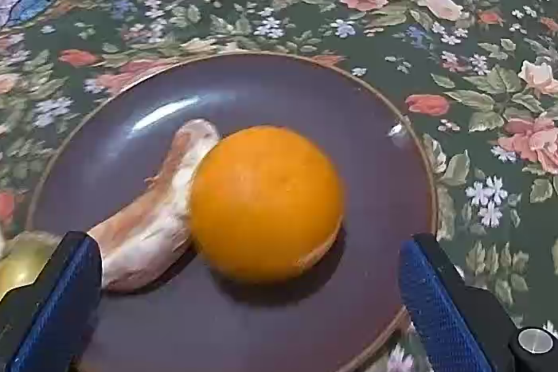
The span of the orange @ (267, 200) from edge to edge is 6 cm.
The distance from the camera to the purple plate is 19 cm.
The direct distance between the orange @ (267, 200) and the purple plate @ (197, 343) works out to 7 cm.
